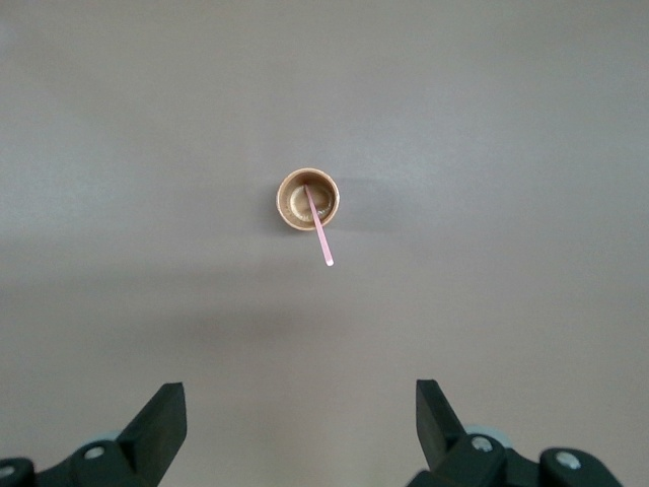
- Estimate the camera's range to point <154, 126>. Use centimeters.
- From the lens, point <154, 126> is about 62.5 centimetres away.
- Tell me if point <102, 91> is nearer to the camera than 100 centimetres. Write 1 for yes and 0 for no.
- 1
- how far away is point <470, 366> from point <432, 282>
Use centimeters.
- A straight line from point <432, 282> to point <470, 366> would be 16.0 centimetres long.
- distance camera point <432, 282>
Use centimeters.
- In this image, the depth of point <432, 282> is roughly 64.6 centimetres.
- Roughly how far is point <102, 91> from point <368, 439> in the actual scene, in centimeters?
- The direct distance between point <102, 91> and point <368, 439> works out to 72.4 centimetres.
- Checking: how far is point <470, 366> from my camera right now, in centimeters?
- The distance between the lens and point <470, 366> is 66.0 centimetres.
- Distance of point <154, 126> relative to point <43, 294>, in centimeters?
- The distance from point <43, 294> to point <154, 126> is 34.0 centimetres.
